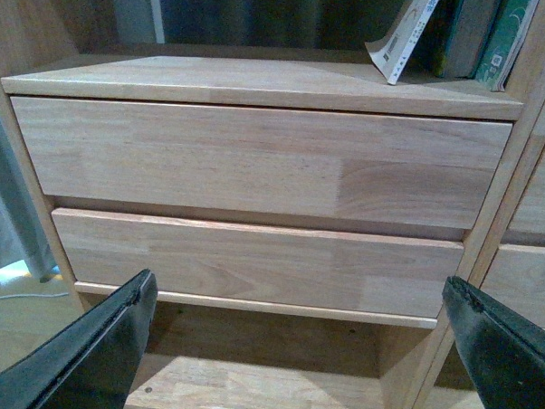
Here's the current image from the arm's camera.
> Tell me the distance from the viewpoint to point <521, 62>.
0.361 m
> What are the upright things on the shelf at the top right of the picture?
Books.
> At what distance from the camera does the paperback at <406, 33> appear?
0.394 m
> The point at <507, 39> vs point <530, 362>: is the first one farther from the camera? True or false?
true
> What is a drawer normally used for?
A drawer is normally used for storing things out of sight.
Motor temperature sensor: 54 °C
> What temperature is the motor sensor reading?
The motor temperature sensor reads 54 °C.
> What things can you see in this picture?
I can see a wooden shelf unit with drawer-like panels, some books, a bit of floor with a thin cable, and two dark gripper fingers.
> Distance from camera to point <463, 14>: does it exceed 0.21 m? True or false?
true
